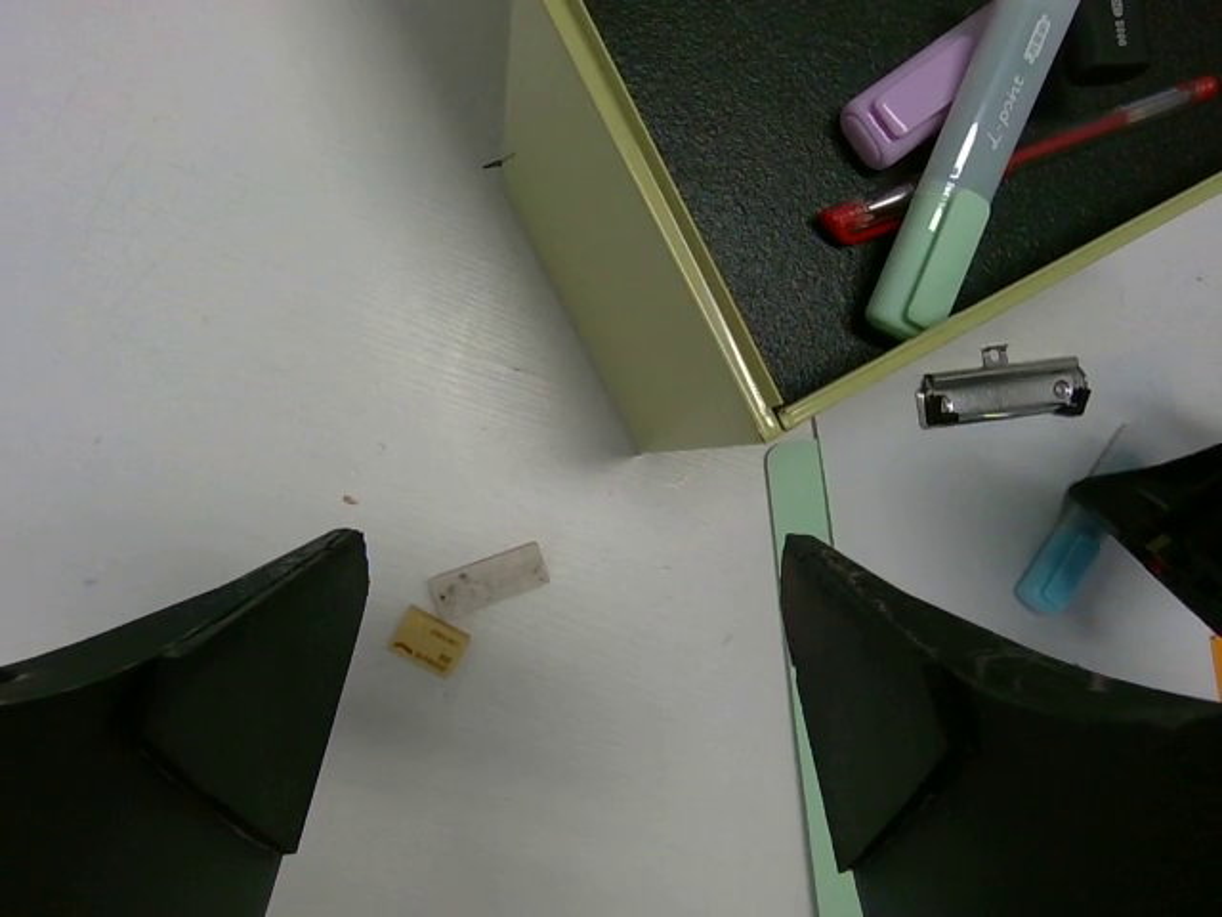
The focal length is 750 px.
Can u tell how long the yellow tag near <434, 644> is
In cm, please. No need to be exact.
3 centimeters.
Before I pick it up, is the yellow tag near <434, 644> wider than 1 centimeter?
Yes.
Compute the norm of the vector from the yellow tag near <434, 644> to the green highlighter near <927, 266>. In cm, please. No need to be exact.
26 centimeters.
